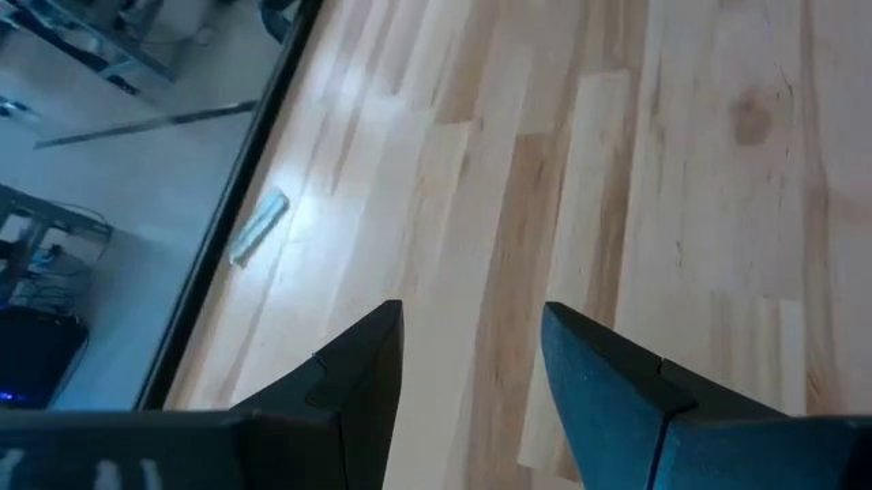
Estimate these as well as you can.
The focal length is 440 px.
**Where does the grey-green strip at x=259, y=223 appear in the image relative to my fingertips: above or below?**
above

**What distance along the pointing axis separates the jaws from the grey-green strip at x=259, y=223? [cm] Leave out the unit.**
35.3

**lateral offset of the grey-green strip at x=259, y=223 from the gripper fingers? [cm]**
left 20.3

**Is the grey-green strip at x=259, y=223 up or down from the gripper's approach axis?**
down

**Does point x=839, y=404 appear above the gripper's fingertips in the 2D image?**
no

